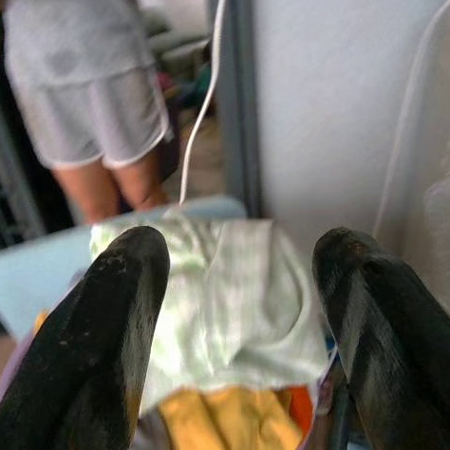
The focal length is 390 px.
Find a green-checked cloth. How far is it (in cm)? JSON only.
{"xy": [239, 324], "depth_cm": 29.1}
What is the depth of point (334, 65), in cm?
71.1
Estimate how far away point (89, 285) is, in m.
0.069
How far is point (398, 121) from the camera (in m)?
0.721
